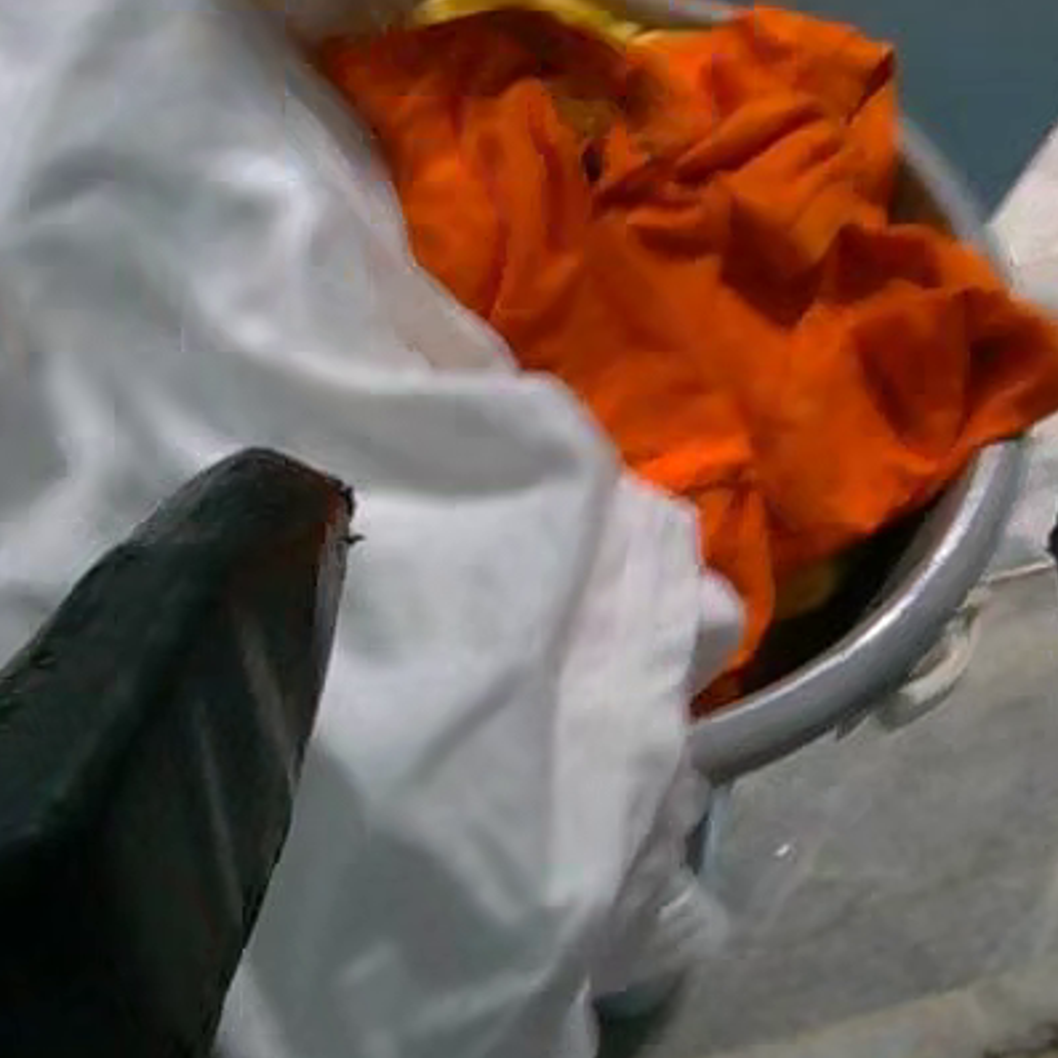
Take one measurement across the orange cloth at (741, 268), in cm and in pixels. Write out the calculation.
Actual span ≈ 17.8 cm
Endpoints: (543, 13), (921, 499)
Span in the image = √((921 - 543)² + (499 - 13)²) = 616 px
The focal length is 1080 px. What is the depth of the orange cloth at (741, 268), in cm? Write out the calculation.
Distance = focal length · actual span / span in the image = 1080 · 17.8 / 616 = 31.2 cm
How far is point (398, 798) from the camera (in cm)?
19.6
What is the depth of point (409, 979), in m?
0.195
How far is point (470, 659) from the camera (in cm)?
20.4
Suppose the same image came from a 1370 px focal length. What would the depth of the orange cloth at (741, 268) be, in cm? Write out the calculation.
Distance = focal length · actual span / span in the image = 1370 · 17.8 / 616 = 39.6 cm
